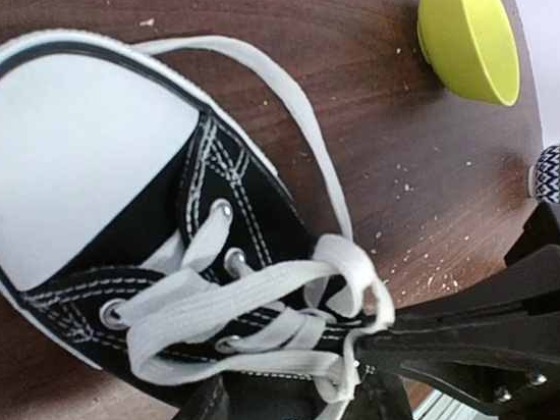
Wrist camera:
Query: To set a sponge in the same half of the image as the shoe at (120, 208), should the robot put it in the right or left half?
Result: left
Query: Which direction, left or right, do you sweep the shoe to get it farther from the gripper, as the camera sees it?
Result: left
